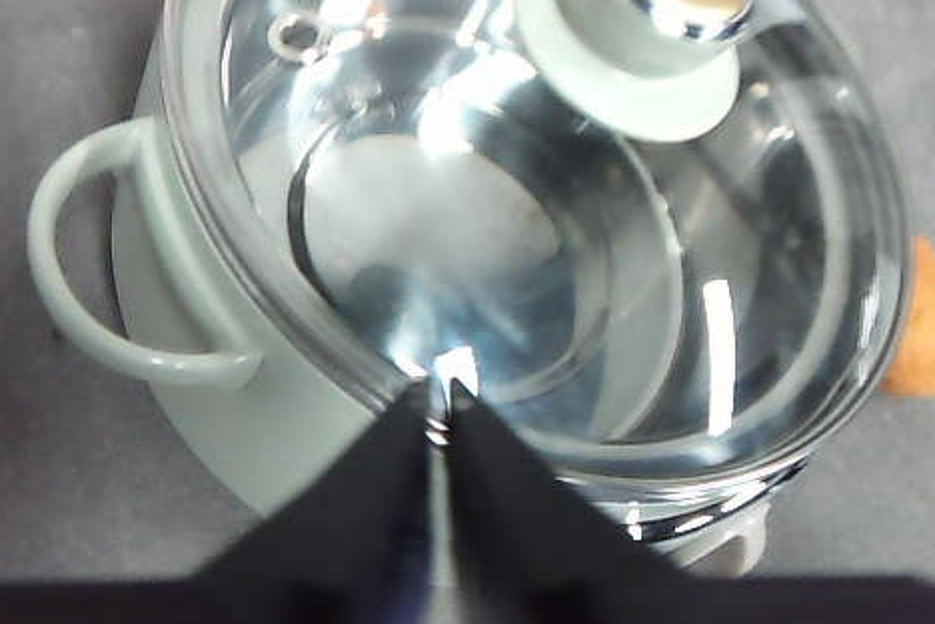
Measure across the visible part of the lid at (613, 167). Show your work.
True size: about 23.6 cm
Edges: (167, 4), (903, 273)
Apparent size = sqrt((903 - 167)^2 + (273 - 4)^2) = 784 px
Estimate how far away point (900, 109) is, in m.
0.566
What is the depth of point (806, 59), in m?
0.330
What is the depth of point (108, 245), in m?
0.350
